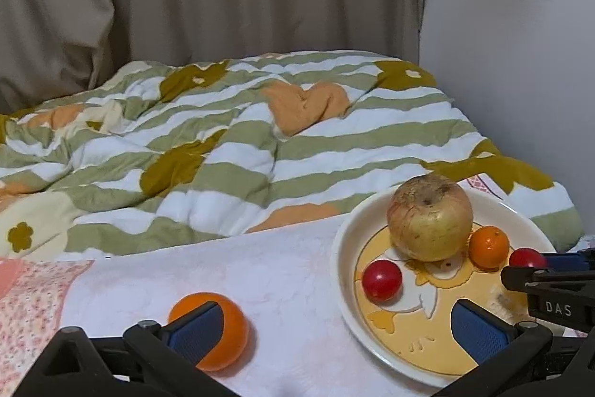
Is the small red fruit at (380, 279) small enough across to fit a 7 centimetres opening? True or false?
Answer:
true
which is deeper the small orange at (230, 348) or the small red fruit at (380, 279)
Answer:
the small red fruit
